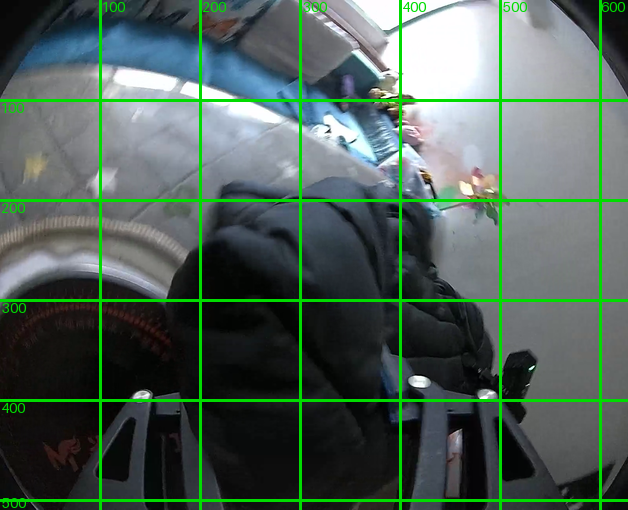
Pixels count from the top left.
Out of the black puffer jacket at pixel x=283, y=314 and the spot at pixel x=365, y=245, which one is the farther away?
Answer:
the spot at pixel x=365, y=245
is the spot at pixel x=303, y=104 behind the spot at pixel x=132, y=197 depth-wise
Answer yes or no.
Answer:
yes
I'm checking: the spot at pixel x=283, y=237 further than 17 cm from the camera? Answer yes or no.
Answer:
no
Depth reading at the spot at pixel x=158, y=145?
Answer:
18.4 cm
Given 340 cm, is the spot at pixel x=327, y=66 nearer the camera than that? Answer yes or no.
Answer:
yes
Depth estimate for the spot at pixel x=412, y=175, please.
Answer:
153.9 cm
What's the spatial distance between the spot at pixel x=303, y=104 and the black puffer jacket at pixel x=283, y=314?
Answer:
162.5 cm
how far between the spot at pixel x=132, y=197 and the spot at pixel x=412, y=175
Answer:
174.7 cm
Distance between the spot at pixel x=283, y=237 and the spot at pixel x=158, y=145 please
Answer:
22.4 cm
